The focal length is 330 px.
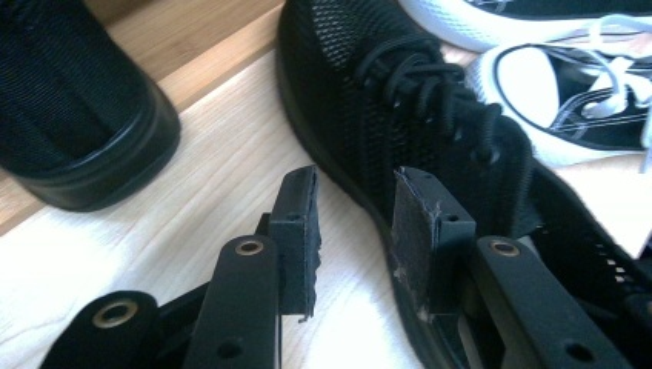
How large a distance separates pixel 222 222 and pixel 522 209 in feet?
0.51

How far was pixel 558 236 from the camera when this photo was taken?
0.13 meters

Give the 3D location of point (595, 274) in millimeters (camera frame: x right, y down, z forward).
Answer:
(85, 28, 104)

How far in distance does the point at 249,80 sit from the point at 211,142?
0.05m

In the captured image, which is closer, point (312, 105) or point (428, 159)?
point (428, 159)

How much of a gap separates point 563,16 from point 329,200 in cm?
22.8

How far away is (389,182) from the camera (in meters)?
0.16

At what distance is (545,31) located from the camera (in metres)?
0.25

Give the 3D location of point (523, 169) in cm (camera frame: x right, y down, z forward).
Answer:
(7.1, -0.5, 12.0)

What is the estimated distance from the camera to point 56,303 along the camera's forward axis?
6.95 inches

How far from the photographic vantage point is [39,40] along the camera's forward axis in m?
0.11

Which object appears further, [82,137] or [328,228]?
[328,228]

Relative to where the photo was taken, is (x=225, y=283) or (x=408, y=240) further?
(x=408, y=240)

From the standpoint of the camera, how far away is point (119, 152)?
0.15 m

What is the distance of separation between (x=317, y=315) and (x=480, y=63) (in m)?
0.19

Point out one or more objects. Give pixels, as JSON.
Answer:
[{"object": "mesh shoe", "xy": [431, 122]}]

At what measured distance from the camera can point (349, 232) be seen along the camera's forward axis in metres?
0.21

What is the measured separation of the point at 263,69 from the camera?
23.3cm
